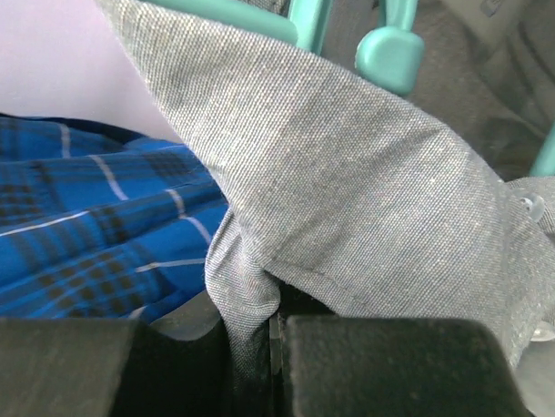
the point at (131, 115) camera range - 0.536m
camera depth of the point at (58, 118) - 0.400m
the point at (249, 112) distance from lens - 0.062m
